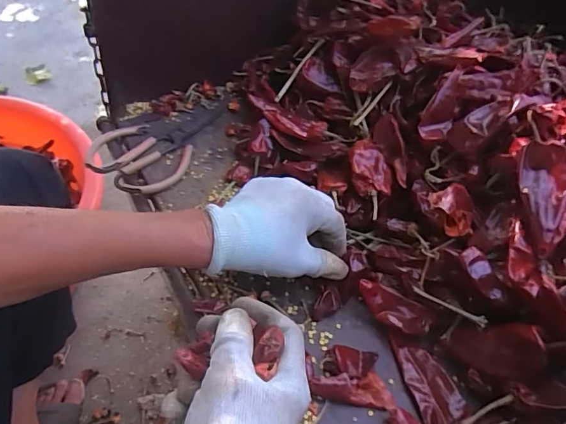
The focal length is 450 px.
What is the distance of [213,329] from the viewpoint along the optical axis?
302 mm

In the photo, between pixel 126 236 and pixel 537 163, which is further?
pixel 537 163

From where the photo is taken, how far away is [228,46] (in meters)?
0.66

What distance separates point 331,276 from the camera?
1.302ft

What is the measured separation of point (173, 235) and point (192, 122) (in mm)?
277

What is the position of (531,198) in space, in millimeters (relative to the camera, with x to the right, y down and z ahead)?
(196, -11, 359)

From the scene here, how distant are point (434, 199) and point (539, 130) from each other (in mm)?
105

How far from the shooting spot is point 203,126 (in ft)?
1.85

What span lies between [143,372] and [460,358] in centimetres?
58.2

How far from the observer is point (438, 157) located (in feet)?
1.41

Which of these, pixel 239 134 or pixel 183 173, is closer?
pixel 183 173

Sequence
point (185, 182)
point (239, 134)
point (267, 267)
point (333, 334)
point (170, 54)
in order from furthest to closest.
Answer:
point (170, 54) > point (239, 134) > point (185, 182) > point (333, 334) > point (267, 267)

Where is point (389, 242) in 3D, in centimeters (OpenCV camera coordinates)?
(10.1, 2.9, 42.6)

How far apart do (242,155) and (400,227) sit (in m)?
0.20

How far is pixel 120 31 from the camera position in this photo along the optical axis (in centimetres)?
62.1

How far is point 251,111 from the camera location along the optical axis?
596mm

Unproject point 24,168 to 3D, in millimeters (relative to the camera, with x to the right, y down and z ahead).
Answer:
(-290, -49, 495)

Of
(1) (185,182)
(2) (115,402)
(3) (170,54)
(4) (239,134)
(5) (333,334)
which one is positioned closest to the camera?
(5) (333,334)

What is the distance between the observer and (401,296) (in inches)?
15.55

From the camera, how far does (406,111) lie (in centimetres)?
49.7

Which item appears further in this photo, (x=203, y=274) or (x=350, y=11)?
(x=350, y=11)

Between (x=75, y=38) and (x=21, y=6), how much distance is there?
0.924 feet

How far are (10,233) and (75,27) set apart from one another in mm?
1516
